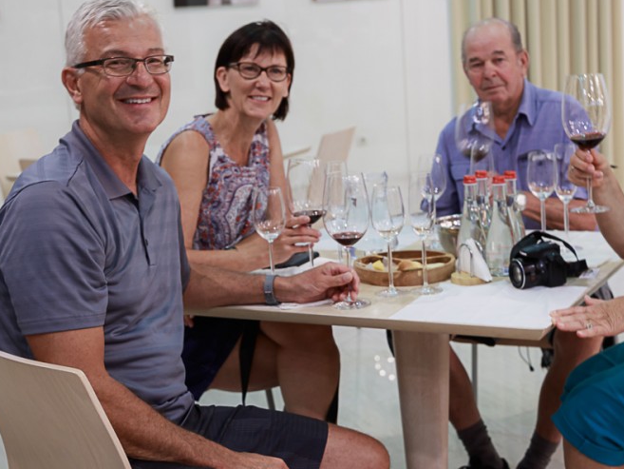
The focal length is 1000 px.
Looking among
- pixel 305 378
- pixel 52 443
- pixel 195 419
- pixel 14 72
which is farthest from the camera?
pixel 14 72

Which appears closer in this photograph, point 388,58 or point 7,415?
point 7,415

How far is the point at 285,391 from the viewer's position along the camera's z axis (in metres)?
2.67

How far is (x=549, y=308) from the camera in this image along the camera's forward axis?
207 cm

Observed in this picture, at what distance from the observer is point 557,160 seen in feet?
7.94

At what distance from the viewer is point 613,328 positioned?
6.65ft

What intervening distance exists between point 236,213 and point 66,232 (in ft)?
3.22

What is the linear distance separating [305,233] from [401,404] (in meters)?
0.50

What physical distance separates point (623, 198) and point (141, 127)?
3.91 ft

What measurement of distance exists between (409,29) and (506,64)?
2757mm

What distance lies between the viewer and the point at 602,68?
17.9 ft

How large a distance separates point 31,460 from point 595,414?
3.83ft

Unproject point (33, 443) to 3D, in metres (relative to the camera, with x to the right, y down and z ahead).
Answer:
(-0.47, 0.35, 1.74)

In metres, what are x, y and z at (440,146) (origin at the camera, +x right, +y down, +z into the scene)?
(0.41, -0.28, 3.16)

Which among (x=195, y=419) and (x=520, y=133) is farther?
(x=520, y=133)

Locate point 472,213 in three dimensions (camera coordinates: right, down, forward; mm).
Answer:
(386, -50, 2385)

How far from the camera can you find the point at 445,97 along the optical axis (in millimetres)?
5836

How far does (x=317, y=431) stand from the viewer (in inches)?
84.1

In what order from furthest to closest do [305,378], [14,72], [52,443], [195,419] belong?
[14,72] > [305,378] > [195,419] > [52,443]

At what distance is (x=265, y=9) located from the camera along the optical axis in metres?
5.42

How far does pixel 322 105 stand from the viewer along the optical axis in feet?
18.7

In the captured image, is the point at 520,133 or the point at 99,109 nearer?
the point at 99,109

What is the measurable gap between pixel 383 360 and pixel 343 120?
1790mm
